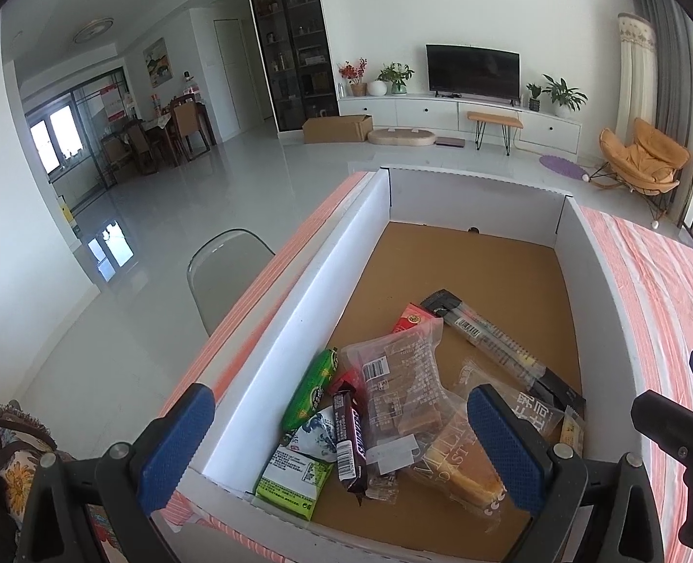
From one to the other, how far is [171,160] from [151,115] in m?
1.439

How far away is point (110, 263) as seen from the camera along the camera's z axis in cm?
173.8

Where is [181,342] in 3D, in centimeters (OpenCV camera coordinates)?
(-71.7, 25.9, 114.6)

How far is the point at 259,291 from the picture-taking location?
1.335 ft

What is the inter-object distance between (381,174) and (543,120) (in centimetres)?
259.9

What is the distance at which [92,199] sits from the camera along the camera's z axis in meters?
3.206

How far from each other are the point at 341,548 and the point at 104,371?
1.517 metres

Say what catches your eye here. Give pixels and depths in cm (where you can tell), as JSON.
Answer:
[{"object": "red packet", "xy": [409, 317]}, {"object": "clear biscuit bag", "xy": [403, 378]}, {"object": "box", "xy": [286, 315], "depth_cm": 23.7}, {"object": "snacks", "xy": [399, 403], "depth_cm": 22.4}, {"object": "toast bag", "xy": [452, 461], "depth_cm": 17.9}]

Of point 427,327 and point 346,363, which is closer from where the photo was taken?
point 427,327

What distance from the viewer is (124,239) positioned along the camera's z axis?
1.982 metres

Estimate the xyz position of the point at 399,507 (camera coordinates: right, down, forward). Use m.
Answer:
(0.045, 0.181, 0.188)

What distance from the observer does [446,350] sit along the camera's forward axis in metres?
0.298

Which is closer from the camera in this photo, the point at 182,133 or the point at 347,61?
the point at 347,61

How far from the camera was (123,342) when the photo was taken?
117.0cm

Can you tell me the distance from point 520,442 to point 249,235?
81.0 centimetres

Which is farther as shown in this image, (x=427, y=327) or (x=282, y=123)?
(x=282, y=123)

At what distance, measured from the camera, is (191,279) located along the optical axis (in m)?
0.668

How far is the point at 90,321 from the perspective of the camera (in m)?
1.303
